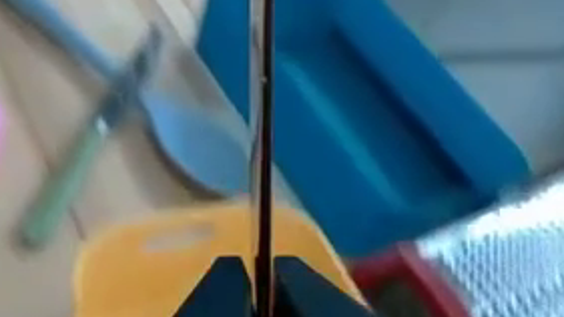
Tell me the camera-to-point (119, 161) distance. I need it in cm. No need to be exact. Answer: 43cm.
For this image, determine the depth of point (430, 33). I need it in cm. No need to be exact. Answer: 287cm.
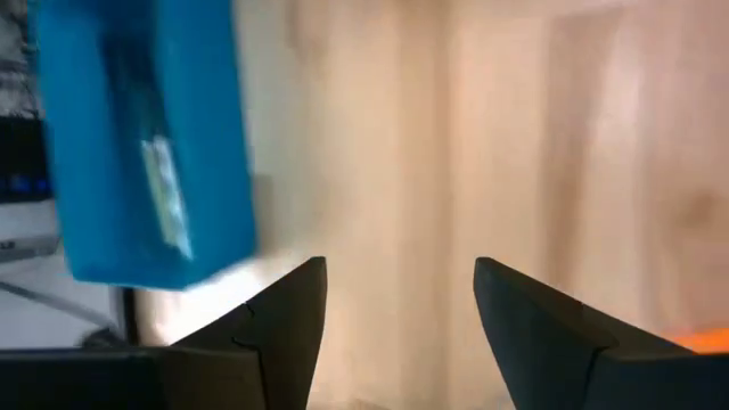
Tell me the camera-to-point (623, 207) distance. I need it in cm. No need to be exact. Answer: 19cm.
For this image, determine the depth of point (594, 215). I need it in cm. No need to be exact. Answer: 19cm.
